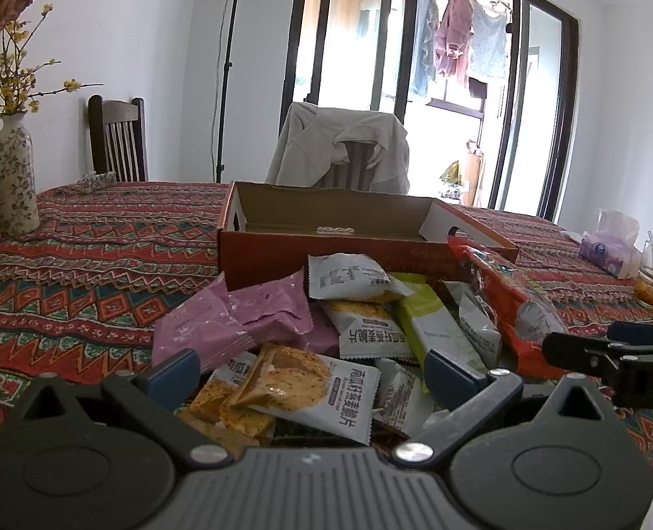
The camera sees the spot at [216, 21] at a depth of 161 centimeters.
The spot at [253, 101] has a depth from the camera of 189 centimeters.
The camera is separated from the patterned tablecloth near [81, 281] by 31 centimeters.
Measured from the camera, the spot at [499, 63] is 270 centimeters away.
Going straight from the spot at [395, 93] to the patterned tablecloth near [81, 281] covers 224 centimeters.
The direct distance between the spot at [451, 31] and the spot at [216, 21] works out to 199 centimeters.
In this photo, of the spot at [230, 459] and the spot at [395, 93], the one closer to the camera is the spot at [230, 459].
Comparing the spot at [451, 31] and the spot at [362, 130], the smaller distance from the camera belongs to the spot at [362, 130].
